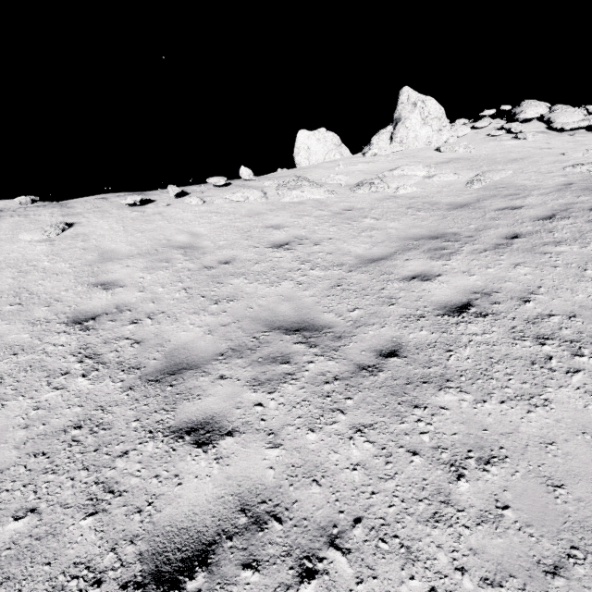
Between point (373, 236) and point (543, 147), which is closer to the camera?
point (373, 236)

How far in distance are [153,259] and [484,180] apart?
9878mm

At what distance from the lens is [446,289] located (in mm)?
4672

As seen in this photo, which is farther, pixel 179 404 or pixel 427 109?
pixel 427 109

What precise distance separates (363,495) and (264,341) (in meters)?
2.32

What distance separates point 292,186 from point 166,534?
33.3 ft

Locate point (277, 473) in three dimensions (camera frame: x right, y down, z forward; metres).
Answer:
(-0.16, 1.48, 2.47)

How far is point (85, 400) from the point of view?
3520mm

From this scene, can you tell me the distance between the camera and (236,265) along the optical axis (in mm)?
6387

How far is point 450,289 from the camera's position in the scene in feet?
15.3

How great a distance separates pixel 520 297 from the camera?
164 inches

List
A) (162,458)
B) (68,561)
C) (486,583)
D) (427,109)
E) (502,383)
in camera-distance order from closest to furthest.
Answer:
(486,583)
(68,561)
(162,458)
(502,383)
(427,109)

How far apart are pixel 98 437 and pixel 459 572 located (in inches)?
128

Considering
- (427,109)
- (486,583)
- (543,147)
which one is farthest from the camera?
(427,109)

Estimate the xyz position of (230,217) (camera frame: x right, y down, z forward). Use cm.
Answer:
(-191, -228, 865)

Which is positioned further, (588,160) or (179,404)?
(588,160)

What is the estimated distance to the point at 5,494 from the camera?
8.41ft

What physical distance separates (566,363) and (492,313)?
102 cm

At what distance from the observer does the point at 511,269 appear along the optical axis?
4.80 metres

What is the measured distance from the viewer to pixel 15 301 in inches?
208

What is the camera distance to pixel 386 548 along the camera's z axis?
1949mm

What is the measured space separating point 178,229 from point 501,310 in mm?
7525

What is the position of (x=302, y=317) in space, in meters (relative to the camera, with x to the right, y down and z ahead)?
(0.09, 0.34, 4.64)
